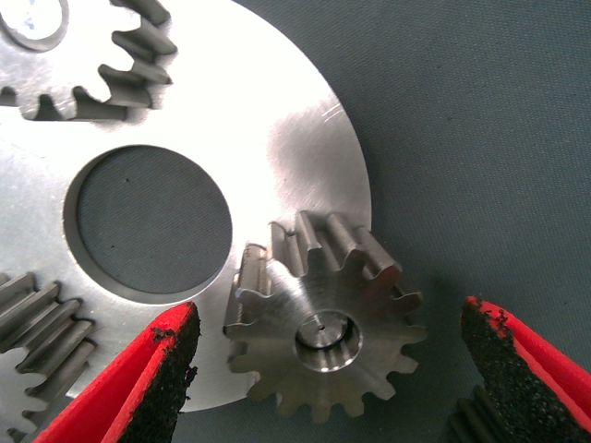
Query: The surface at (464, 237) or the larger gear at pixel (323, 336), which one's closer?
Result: Of the two, the larger gear at pixel (323, 336) and the surface at (464, 237), the one nearest the camera is the larger gear at pixel (323, 336).
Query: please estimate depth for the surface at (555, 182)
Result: In this image, the depth of the surface at (555, 182) is roughly 0.122 meters.
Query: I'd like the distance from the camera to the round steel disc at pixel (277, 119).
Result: The round steel disc at pixel (277, 119) is at a depth of 0.102 meters.
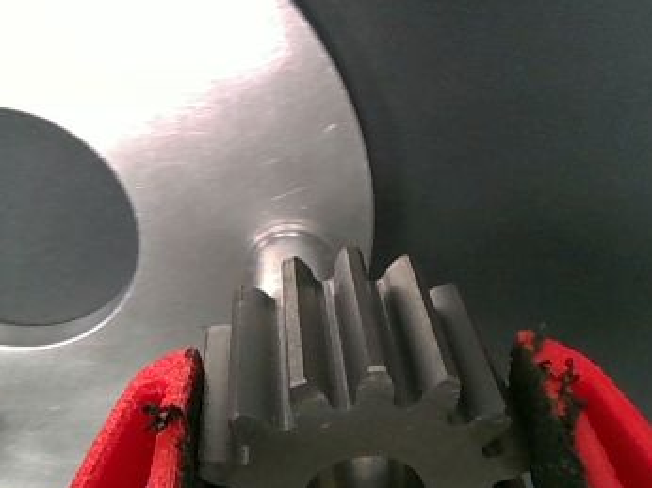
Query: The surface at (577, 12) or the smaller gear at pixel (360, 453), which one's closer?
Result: Of the two, the smaller gear at pixel (360, 453) and the surface at (577, 12), the one nearest the camera is the smaller gear at pixel (360, 453).
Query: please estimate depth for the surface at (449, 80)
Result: In this image, the depth of the surface at (449, 80) is roughly 0.131 meters.
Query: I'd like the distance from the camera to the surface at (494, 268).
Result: The surface at (494, 268) is at a depth of 0.153 meters.
